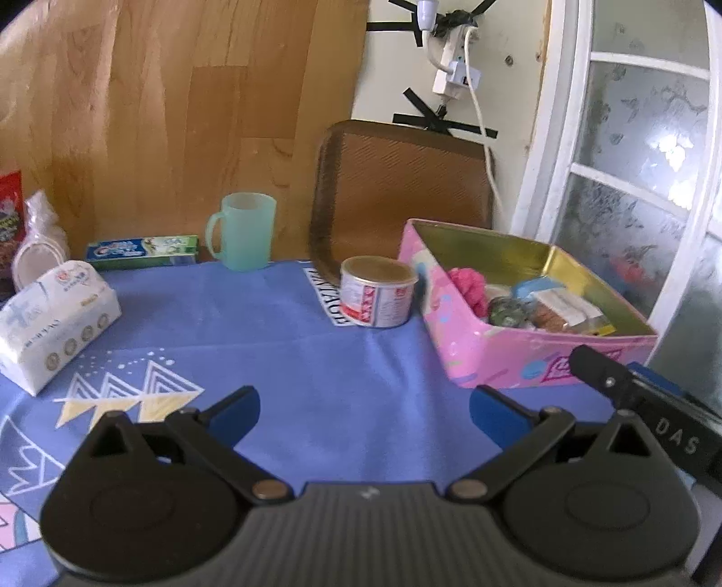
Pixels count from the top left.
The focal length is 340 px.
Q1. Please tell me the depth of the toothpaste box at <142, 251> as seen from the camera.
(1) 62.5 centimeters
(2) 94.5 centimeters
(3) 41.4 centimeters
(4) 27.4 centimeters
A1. 3

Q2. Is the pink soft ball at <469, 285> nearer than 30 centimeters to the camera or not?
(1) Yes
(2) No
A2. 2

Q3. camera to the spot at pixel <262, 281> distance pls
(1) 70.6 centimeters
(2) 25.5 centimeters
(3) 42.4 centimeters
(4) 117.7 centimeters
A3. 3

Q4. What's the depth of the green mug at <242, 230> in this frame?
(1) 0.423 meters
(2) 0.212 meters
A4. 1

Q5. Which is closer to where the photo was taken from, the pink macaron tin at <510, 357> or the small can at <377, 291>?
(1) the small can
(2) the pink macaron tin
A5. 2

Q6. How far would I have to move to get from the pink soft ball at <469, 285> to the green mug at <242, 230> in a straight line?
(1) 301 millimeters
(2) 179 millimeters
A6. 1

